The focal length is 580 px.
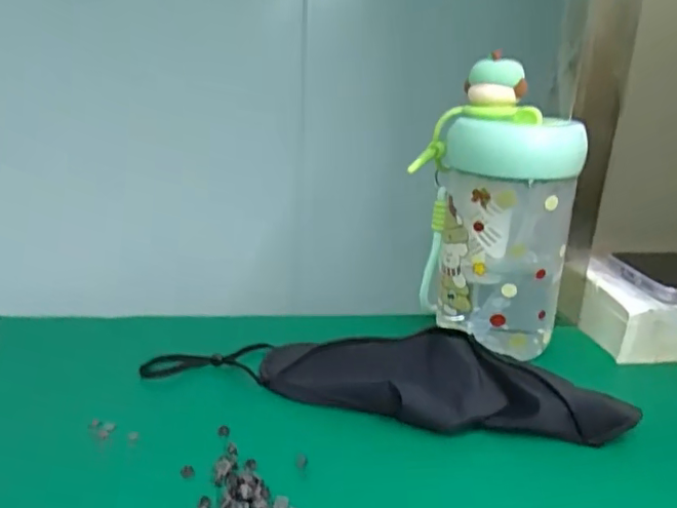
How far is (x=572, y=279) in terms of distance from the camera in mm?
460

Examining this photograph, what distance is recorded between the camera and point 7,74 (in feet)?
1.177

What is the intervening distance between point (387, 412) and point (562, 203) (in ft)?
0.554

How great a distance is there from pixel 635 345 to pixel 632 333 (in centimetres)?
1.1

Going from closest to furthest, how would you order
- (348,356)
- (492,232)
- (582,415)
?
(582,415), (348,356), (492,232)

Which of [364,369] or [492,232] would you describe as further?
[492,232]

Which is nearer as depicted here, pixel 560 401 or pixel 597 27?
pixel 560 401

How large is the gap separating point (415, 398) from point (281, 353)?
10.2 centimetres

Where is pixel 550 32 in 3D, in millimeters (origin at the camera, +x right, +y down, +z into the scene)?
(147, -154, 407)

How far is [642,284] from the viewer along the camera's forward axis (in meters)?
0.427

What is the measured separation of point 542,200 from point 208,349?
0.783 feet

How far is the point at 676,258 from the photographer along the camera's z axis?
19.13 inches

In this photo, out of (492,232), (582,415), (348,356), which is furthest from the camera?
(492,232)

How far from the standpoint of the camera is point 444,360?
352 millimetres

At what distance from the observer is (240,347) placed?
400 millimetres

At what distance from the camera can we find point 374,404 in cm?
33.6

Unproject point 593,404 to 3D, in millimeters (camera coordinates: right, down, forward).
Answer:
(139, 82, 322)

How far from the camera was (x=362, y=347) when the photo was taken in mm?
360

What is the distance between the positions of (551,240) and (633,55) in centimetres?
13.3

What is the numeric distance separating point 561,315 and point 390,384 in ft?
0.672

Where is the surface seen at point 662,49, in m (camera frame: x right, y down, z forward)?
(0.217, -0.137, 0.396)

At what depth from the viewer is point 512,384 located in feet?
1.086

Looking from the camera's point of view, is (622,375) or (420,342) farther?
(622,375)
